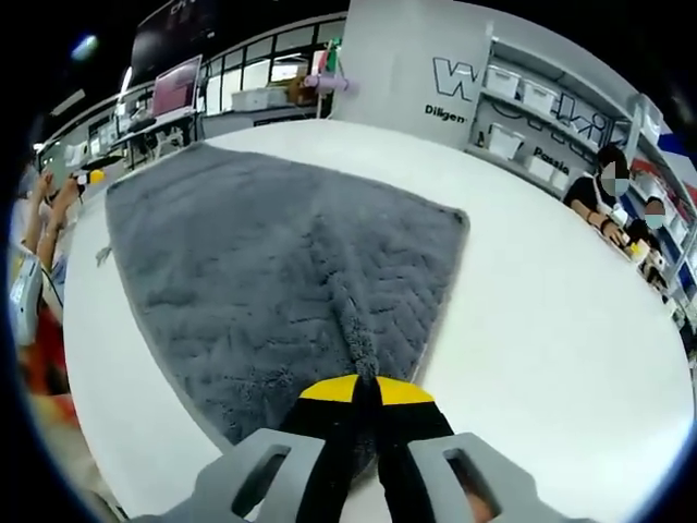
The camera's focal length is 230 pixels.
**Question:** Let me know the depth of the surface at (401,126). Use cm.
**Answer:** 224.9 centimetres

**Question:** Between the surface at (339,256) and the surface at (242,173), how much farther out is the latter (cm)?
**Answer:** 12.0 centimetres

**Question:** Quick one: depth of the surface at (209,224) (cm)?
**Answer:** 20.0 centimetres

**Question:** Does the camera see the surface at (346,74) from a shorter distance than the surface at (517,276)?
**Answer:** No

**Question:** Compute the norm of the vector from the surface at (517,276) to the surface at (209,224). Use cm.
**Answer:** 33.2 centimetres

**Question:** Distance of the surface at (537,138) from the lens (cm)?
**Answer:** 155.0 centimetres

